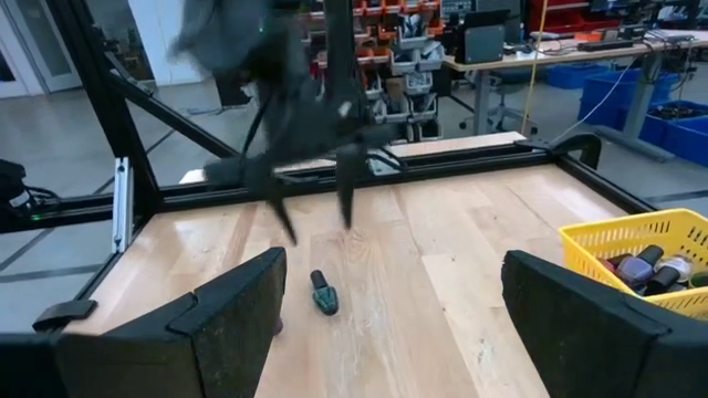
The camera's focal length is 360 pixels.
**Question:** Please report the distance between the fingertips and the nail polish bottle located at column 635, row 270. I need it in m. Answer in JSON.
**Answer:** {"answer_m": 0.356}

